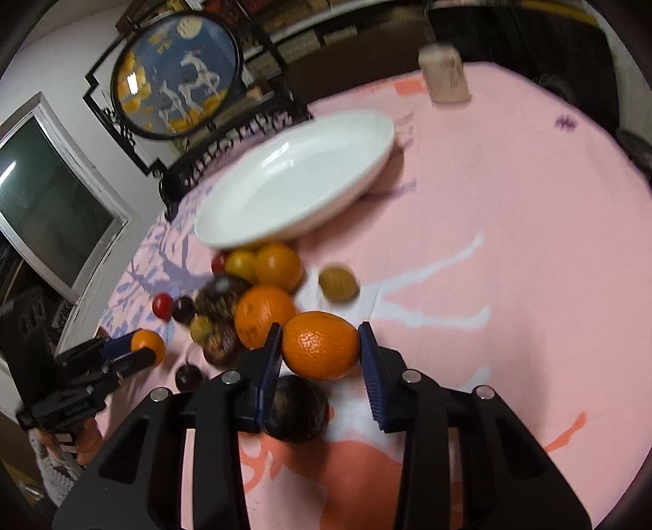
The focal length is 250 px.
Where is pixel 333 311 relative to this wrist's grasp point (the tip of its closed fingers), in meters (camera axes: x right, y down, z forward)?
(0.006, -0.007, 0.036)

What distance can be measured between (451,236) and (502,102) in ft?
0.882

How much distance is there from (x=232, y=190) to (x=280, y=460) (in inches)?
13.15

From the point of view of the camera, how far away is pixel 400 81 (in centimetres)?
42.0

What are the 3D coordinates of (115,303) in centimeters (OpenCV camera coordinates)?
(-44.0, 7.9, 39.4)

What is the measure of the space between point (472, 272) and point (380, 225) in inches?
3.32

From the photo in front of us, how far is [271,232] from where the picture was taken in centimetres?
18.2

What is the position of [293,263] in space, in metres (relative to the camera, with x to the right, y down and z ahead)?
(-0.021, -0.002, 0.180)

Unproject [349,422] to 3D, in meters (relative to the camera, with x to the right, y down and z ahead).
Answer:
(0.014, 0.084, 0.116)

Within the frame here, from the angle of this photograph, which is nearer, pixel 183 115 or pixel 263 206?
pixel 263 206

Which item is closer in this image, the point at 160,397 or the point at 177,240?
the point at 160,397

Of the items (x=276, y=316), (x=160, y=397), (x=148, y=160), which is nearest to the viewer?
(x=160, y=397)

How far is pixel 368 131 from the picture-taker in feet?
0.884

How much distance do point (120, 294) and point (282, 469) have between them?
51.2 cm

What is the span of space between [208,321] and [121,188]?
1387 millimetres

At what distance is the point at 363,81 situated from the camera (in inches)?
34.28

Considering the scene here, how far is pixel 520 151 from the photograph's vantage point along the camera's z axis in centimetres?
16.1

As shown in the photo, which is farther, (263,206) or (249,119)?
(249,119)

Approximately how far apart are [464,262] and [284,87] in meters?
0.475

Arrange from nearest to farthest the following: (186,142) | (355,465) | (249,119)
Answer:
(355,465)
(249,119)
(186,142)

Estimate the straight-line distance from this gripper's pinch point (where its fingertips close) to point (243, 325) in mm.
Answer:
57

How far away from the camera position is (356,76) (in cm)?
85.8

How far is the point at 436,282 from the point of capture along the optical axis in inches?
5.62

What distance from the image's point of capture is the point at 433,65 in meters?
0.229

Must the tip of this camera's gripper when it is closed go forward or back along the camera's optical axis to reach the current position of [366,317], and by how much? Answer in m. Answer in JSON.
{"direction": "forward", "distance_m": 0.022}

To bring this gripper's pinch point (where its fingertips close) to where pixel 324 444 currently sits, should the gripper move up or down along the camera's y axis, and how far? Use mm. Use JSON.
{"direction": "down", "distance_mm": 61}

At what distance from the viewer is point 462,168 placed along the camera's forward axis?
18.6 cm
